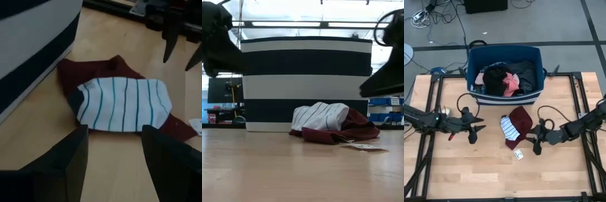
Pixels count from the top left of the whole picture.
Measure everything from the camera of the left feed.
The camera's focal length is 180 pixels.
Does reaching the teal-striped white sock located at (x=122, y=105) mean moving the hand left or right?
right
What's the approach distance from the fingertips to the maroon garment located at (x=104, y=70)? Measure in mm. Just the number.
227
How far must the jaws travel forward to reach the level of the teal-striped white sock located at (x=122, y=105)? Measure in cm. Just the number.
14
